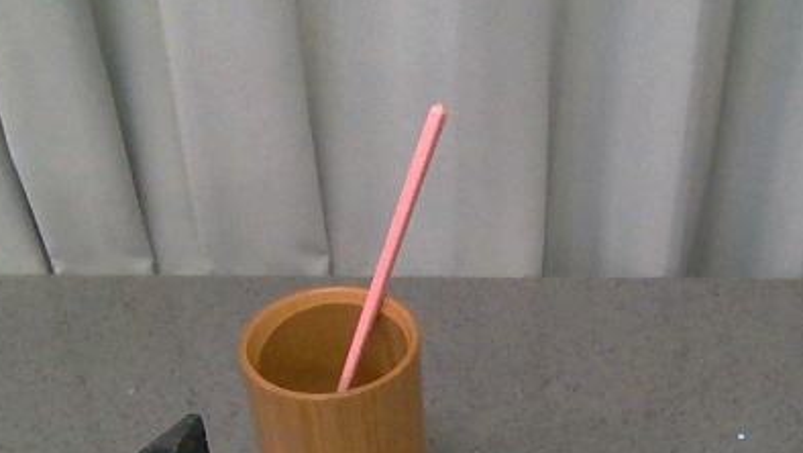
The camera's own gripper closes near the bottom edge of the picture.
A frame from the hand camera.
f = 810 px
how far r the fingers from the holder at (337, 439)
No need to be exact.

approximately 259 mm

